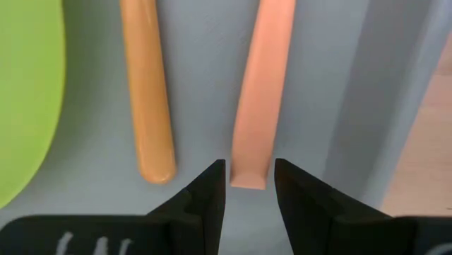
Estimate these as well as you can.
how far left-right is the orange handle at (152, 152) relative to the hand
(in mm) Left: 49 mm.
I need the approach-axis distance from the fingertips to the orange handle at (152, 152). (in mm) 10 mm.
